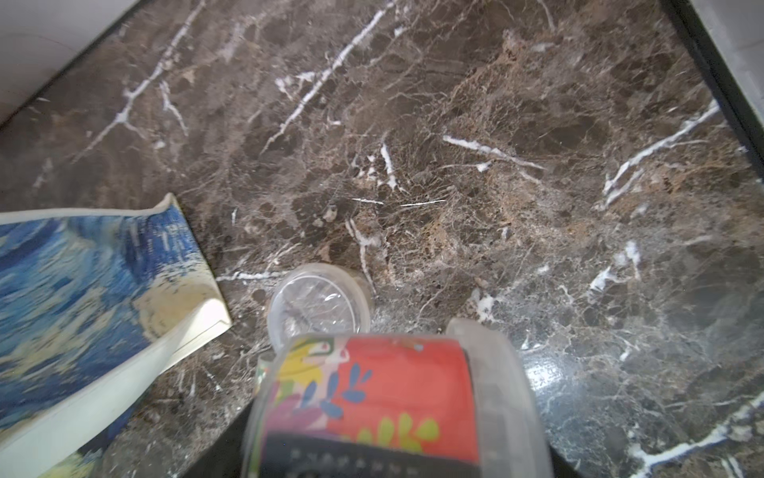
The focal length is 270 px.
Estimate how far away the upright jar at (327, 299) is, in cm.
21.2
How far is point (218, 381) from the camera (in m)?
0.291
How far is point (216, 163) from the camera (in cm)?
29.0
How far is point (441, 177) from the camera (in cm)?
23.7
